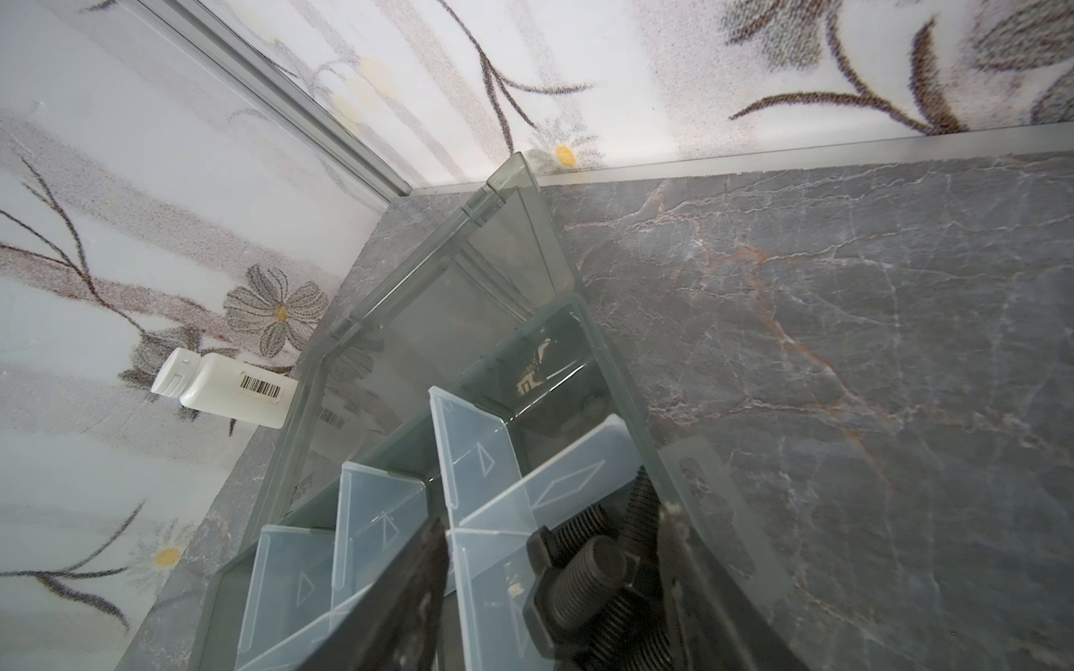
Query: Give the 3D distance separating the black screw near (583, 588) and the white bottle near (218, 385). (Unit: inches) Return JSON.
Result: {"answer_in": 15.2}
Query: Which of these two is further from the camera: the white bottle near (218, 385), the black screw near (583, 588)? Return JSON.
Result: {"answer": "white bottle"}
